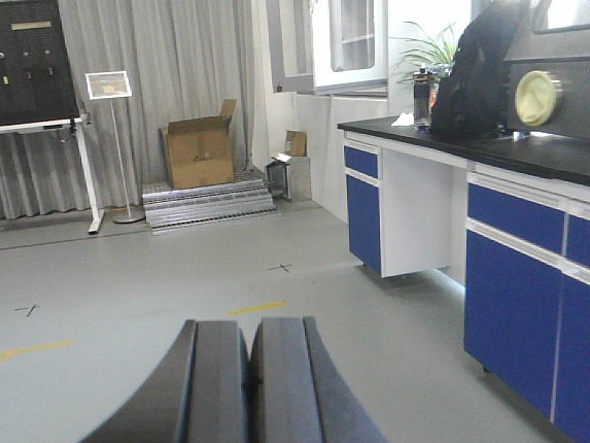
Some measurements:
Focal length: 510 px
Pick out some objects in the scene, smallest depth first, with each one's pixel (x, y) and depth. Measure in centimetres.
- black backpack: [471, 102], 159.4 cm
- dark water bottle: [422, 78], 196.0 cm
- blue white cabinet: [398, 204], 223.8 cm
- green potted plant: [436, 53], 249.1 cm
- white sign stand: [110, 86], 375.2 cm
- stacked metal platform: [166, 208], 377.9 cm
- cardboard box: [200, 150], 393.6 cm
- cardboard box: [296, 141], 409.2 cm

